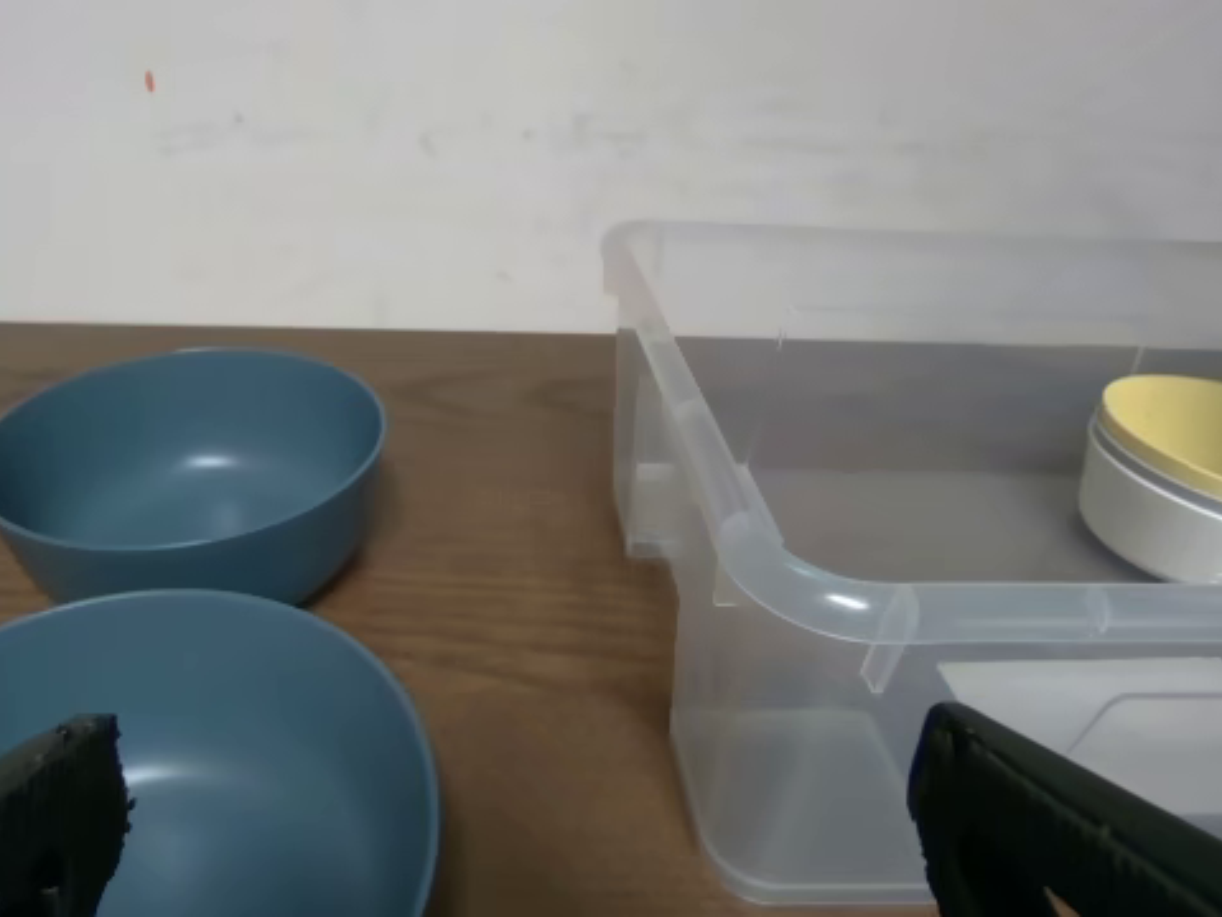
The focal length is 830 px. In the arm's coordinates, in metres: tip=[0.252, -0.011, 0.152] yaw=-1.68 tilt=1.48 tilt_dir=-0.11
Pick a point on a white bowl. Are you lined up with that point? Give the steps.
White bowl: at (1146, 520)
Where the gripper would land if lowered straight down: below the image
Offset right in the image: about 0.291 m
Offset up in the image: about 0.231 m
Image right, in the arm's axes = (cos(yaw), sin(yaw)) = (cos(-1.68), sin(-1.68)) = (-0.109, -0.994)
Image up, in the arm's axes = (-sin(yaw), cos(yaw)) = (0.994, -0.109)
Move = offset right * image right + offset up * image up = 0.291 * (-0.109, -0.994) + 0.231 * (0.994, -0.109) = (0.198, -0.314) m
Goal = tip + move = (0.252, -0.011) + (0.198, -0.314) = (0.450, -0.325) m
Distance to move = sqrt(0.198^2 + (-0.314)^2) = 0.371 m
Lined up (within 0.02 m)? 0.371 >= 0.02, so no
